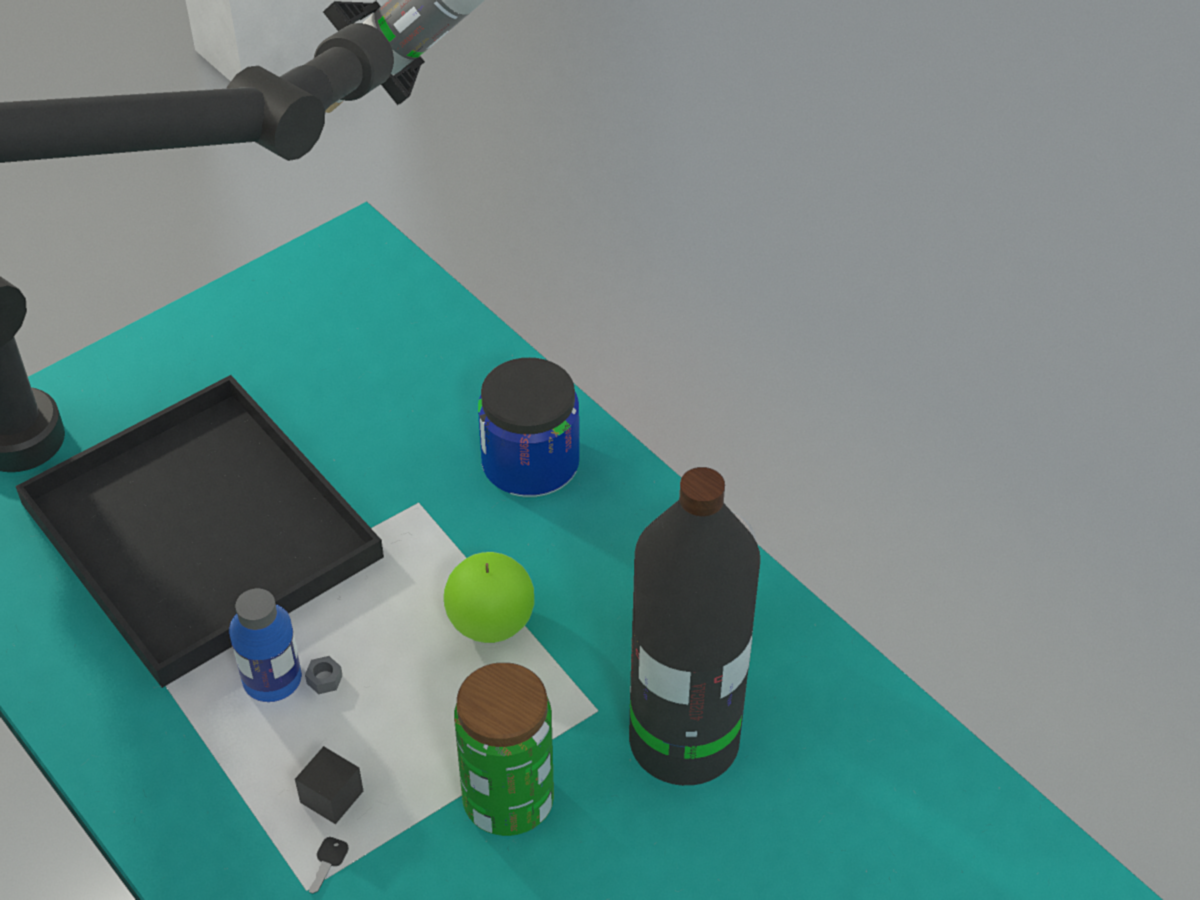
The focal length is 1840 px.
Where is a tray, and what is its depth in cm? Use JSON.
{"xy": [197, 525], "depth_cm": 159.1}
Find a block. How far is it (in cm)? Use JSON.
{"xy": [329, 785], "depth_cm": 138.5}
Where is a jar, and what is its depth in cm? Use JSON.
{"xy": [505, 748], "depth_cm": 130.5}
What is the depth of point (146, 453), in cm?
164.5
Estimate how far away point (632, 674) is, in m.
1.37
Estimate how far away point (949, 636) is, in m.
2.64
